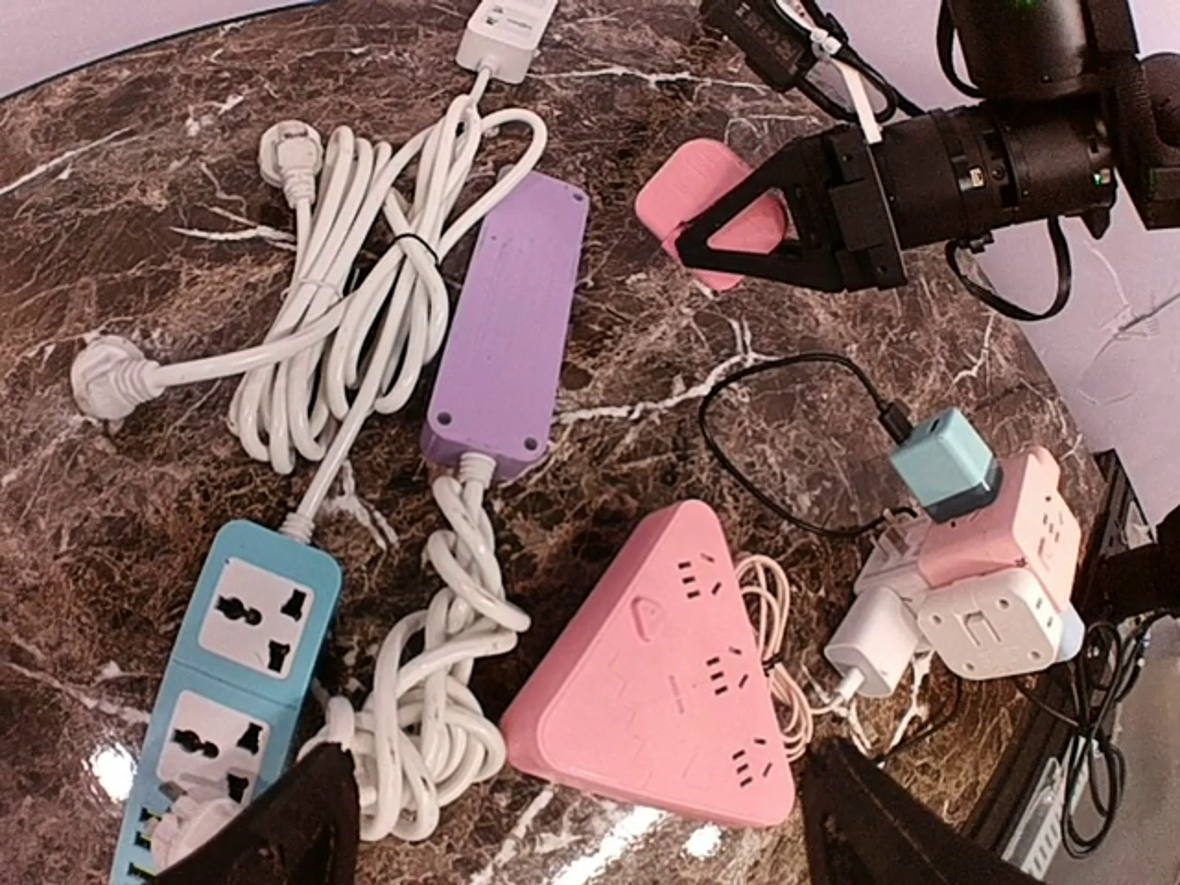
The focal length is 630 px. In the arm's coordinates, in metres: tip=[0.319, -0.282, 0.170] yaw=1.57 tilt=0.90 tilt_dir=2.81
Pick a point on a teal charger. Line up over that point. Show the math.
Teal charger: at (948, 469)
Going straight down, the gripper lands at: (451, 742)
Error right in the picture ≈ 0.208 m
Error up in the picture ≈ 0.104 m
Picture right, in the arm's axes = (cos(yaw), sin(yaw)) = (cos(1.57), sin(1.57)) = (0.001, 1.000)
Picture up, in the arm's axes = (-sin(yaw), cos(yaw)) = (-1.000, 0.001)
Move = error right × picture right + error up × picture up = 0.208 × (0.001, 1.000) + 0.104 × (-1.000, 0.001) = (-0.104, 0.208) m
Goal = tip + move = (0.319, -0.282) + (-0.104, 0.208) = (0.215, -0.074) m
Distance to move = √((-0.104)² + 0.208²) = 0.233 m
Lined up to begin with (within 0.02 m)? 0.233 ≥ 0.02, so no
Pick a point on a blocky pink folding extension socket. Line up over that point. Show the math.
Blocky pink folding extension socket: at (646, 708)
Going straight down, the gripper lands at: (451, 742)
Error right in the picture ≈ 0.070 m
Error up in the picture ≈ 0.011 m
Picture right, in the arm's axes = (cos(yaw), sin(yaw)) = (cos(1.57), sin(1.57)) = (0.001, 1.000)
Picture up, in the arm's axes = (-sin(yaw), cos(yaw)) = (-1.000, 0.001)
Move = error right × picture right + error up × picture up = 0.070 × (0.001, 1.000) + 0.011 × (-1.000, 0.001) = (-0.011, 0.070) m
Goal = tip + move = (0.319, -0.282) + (-0.011, 0.070) = (0.308, -0.212) m
Distance to move = √((-0.011)² + 0.070²) = 0.071 m
Lined up to begin with (within 0.02 m)? 0.071 ≥ 0.02, so no
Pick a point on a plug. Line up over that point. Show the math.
Plug: at (292, 146)
Going straight down, the gripper lands at: (451, 742)
Error right in the picture ≈ -0.097 m
Error up in the picture ≈ 0.239 m
Picture right, in the arm's axes = (cos(yaw), sin(yaw)) = (cos(1.57), sin(1.57)) = (0.001, 1.000)
Picture up, in the arm's axes = (-sin(yaw), cos(yaw)) = (-1.000, 0.001)
Move = error right × picture right + error up × picture up = -0.097 × (0.001, 1.000) + 0.239 × (-1.000, 0.001) = (-0.239, -0.097) m
Goal = tip + move = (0.319, -0.282) + (-0.239, -0.097) = (0.080, -0.379) m
Distance to move = √((-0.239)² + (-0.097)²) = 0.258 m
Lined up to begin with (within 0.02 m)? 0.258 ≥ 0.02, so no
